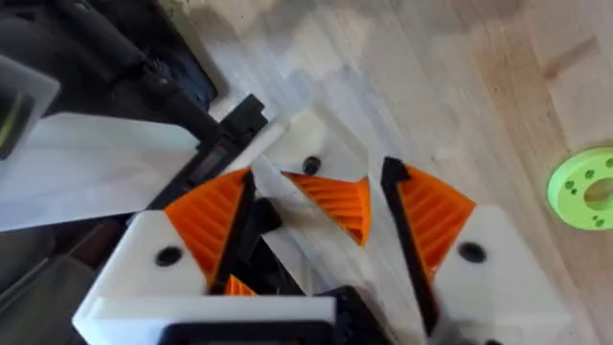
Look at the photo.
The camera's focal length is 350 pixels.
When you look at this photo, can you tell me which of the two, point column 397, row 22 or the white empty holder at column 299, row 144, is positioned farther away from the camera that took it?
Point column 397, row 22
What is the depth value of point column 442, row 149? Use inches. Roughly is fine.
15 inches
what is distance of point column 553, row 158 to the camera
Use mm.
357 millimetres
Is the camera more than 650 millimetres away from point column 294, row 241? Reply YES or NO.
NO
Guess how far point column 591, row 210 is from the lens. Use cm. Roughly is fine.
35 centimetres
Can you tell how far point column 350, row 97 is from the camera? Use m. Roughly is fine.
0.36 metres
